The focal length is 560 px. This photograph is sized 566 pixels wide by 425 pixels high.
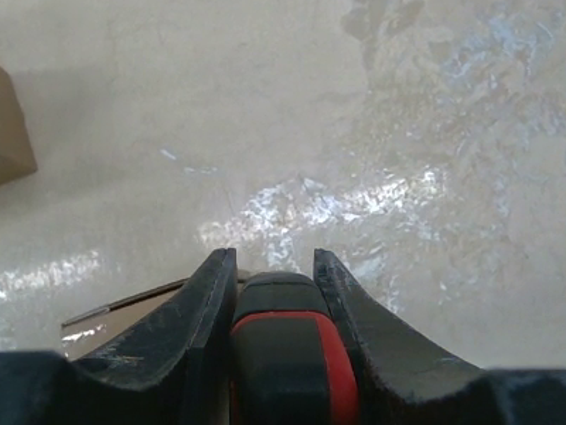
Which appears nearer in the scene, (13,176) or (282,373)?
(282,373)

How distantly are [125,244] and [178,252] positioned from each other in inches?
1.13

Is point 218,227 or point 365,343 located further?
point 218,227

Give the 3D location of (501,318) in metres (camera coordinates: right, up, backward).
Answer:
(0.114, -0.055, -0.291)

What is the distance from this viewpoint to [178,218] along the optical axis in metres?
0.296

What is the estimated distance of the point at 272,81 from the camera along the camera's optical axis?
30.7 centimetres

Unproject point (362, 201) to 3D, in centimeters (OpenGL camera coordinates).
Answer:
(4.3, 0.6, -29.8)

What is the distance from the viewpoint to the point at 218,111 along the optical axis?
304mm

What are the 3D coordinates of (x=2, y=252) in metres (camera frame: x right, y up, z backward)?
(-0.148, -0.021, -0.292)

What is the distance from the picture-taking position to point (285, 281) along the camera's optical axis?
0.112 m

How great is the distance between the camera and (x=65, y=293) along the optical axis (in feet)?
0.949

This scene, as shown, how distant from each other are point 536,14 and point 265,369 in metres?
0.309

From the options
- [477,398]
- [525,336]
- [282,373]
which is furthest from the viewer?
[525,336]

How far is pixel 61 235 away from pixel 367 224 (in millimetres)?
162

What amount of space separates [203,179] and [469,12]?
7.02 inches

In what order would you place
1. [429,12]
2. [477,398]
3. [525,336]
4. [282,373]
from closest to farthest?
[477,398], [282,373], [525,336], [429,12]

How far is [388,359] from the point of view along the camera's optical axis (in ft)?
0.259

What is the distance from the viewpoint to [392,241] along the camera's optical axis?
295 mm

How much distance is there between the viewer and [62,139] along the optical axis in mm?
301

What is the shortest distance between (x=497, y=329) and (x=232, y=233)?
0.481 ft

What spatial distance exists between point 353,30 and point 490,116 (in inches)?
3.55

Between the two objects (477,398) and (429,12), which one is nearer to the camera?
(477,398)

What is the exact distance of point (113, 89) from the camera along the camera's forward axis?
0.305 meters
